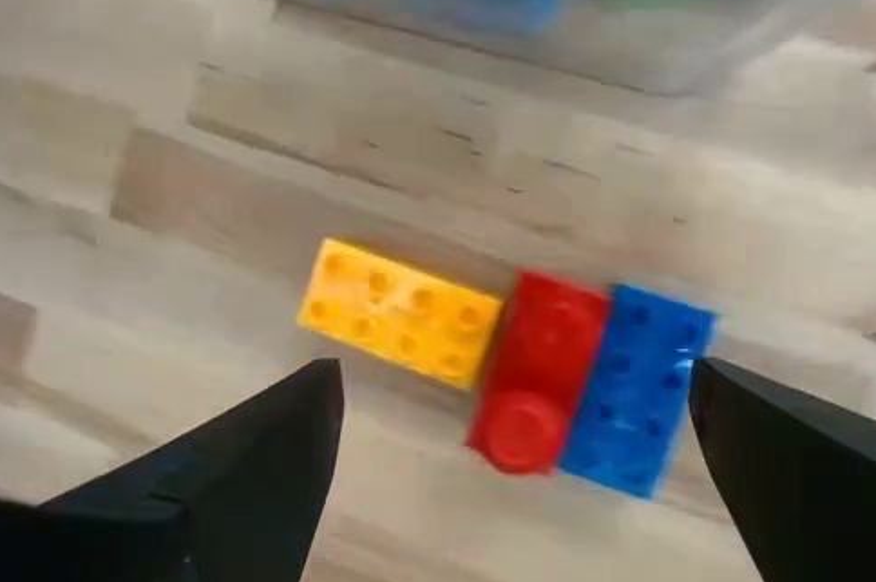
If you use the blue block seen at (x=659, y=331) as a reference, is the yellow brick seen at (x=380, y=306) on the left or the right in the photo? Answer: left
Where the yellow brick seen at (x=380, y=306) is the reference, is the red block seen at (x=558, y=313) right or left of it in the photo? Answer: right
Is the yellow brick seen at (x=380, y=306) narrow enough to fit in a gripper that opens to 0.7 inches? Answer: No.
